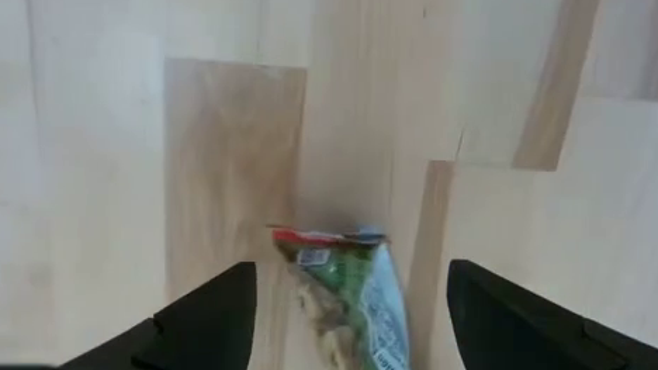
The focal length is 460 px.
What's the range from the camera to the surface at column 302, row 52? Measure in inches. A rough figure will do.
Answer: 6 in.
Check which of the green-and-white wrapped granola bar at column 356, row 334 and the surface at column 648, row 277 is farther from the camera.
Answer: The surface at column 648, row 277.
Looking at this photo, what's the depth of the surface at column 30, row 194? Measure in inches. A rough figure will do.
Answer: 6 in.
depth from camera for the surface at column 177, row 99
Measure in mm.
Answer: 148 mm.
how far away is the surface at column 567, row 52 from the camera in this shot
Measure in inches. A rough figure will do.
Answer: 6 in.
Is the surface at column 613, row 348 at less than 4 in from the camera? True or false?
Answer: True.
